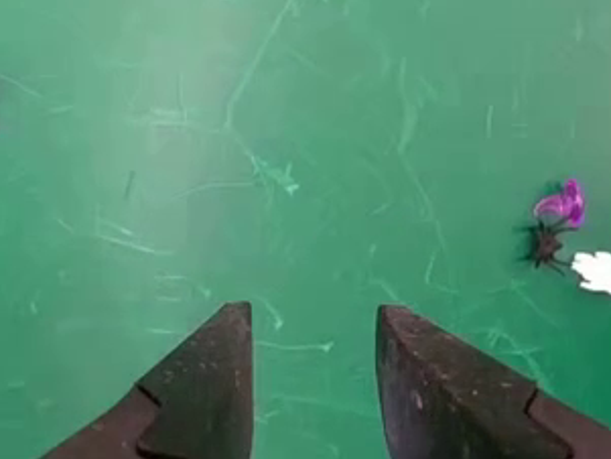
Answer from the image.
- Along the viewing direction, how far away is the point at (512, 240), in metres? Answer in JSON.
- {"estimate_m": 0.336}
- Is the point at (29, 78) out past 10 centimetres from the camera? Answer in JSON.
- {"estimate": true}
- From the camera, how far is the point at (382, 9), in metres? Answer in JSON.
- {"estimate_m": 0.297}
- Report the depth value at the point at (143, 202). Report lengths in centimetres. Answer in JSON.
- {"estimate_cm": 25.8}
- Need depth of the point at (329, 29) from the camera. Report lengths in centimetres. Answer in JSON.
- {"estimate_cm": 28.7}
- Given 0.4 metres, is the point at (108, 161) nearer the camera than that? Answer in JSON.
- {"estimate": true}
